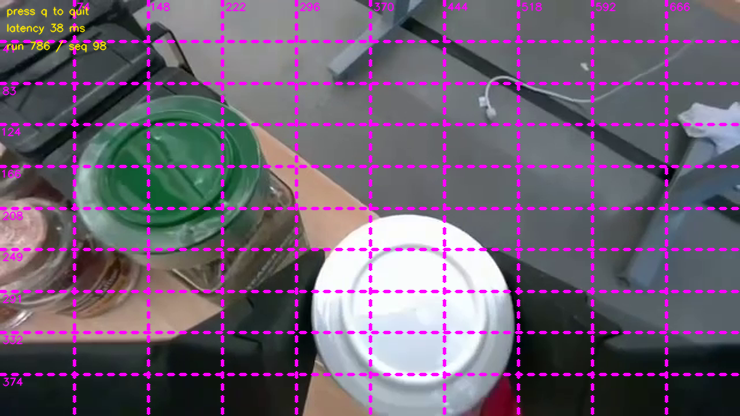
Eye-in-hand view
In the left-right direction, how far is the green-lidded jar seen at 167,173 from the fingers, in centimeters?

For the green-lidded jar seen at 167,173: 5.8 centimetres left.

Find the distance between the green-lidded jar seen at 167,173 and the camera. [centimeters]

Somewhere near 8.9 centimetres.

